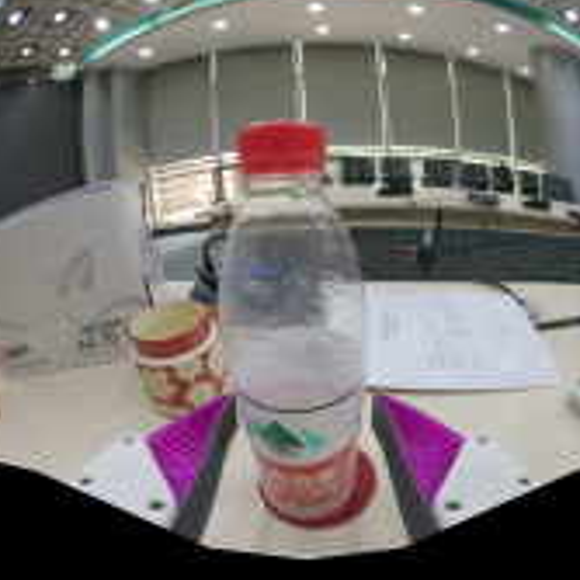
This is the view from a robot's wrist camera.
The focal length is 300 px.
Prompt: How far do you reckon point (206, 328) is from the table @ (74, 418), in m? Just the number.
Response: 0.205

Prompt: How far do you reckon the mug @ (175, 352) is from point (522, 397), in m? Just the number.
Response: 0.341

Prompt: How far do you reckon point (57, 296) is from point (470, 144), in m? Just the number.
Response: 5.612

